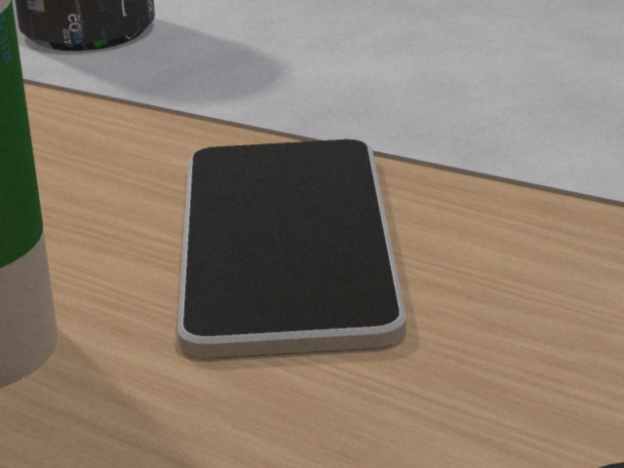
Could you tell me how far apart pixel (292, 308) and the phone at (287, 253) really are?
The vector from pixel (292, 308) to the phone at (287, 253) has a length of 0.04 metres.
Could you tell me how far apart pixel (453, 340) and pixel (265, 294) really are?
The vector from pixel (453, 340) to pixel (265, 294) has a length of 0.06 metres.
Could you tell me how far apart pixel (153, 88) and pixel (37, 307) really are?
The vector from pixel (153, 88) to pixel (37, 307) has a length of 0.23 metres.
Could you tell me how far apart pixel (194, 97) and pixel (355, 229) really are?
The vector from pixel (194, 97) to pixel (355, 229) has a length of 0.16 metres.
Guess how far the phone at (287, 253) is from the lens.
Looking through the camera, the phone at (287, 253) is about 0.52 metres away.
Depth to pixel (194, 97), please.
The distance between the lens and pixel (194, 97) is 0.67 metres.
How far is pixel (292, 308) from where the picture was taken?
The depth of pixel (292, 308) is 0.49 metres.
